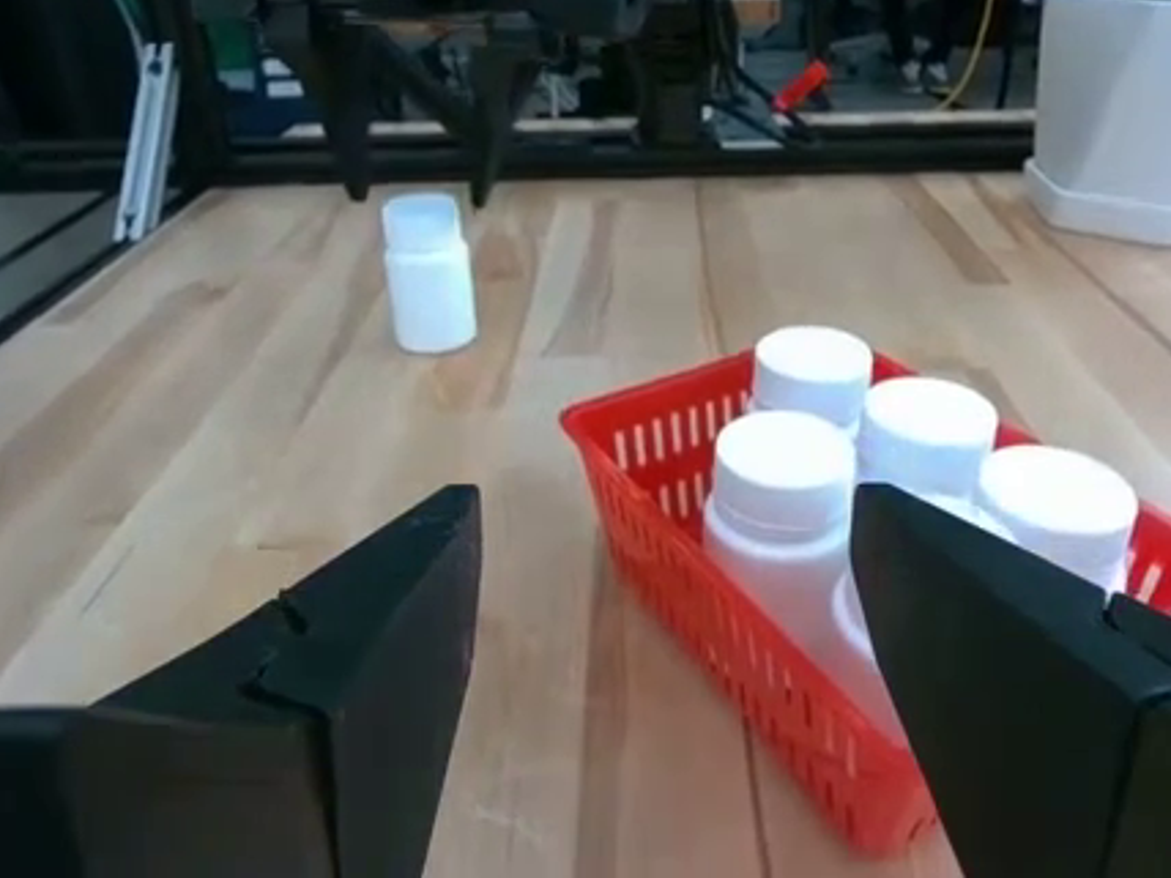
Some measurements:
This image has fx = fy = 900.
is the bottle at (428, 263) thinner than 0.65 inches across No.
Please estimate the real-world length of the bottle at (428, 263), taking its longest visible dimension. 2.9 inches.
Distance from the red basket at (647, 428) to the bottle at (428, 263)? 6.7 inches.
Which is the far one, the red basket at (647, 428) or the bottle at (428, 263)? The bottle.
